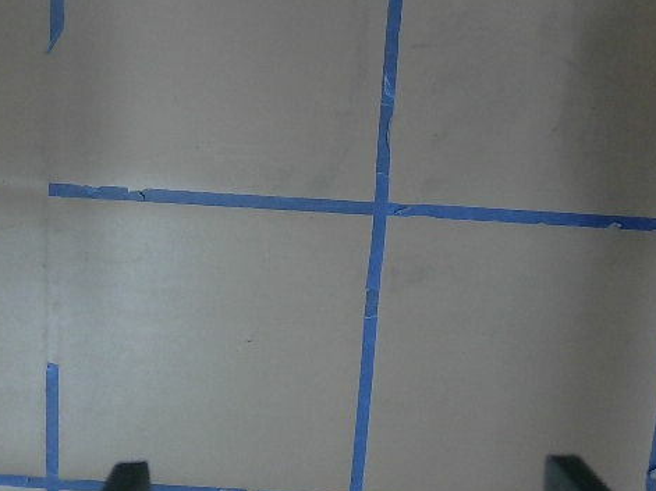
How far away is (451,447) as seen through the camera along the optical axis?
52.3 centimetres

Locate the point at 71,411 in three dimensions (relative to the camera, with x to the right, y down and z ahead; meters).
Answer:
(-0.204, 0.132, 0.506)

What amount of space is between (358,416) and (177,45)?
12.42 inches

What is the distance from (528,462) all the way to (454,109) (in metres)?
0.286

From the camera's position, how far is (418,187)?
48.8 cm

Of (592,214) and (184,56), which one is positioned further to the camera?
(592,214)

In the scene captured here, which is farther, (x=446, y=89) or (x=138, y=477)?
(x=446, y=89)

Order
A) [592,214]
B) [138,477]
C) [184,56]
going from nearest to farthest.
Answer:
[138,477]
[184,56]
[592,214]

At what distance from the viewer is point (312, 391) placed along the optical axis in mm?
511

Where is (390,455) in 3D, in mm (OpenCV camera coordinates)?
(50, 168, 523)

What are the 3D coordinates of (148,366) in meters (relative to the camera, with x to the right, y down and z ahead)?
(-0.141, 0.095, 0.503)

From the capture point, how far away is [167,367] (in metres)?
0.504

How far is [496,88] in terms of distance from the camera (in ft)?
1.571

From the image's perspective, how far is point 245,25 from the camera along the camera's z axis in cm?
46.4

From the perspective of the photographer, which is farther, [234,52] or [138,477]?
[234,52]

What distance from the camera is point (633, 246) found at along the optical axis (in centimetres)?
50.3

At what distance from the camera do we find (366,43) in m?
0.470

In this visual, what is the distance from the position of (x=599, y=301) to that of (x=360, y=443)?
216mm

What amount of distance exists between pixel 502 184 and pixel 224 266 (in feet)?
0.713

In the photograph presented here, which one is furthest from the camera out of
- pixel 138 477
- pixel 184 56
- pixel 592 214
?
pixel 592 214

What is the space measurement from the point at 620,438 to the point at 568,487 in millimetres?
446

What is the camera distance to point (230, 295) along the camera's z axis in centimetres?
49.6

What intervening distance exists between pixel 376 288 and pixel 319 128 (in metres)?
0.129
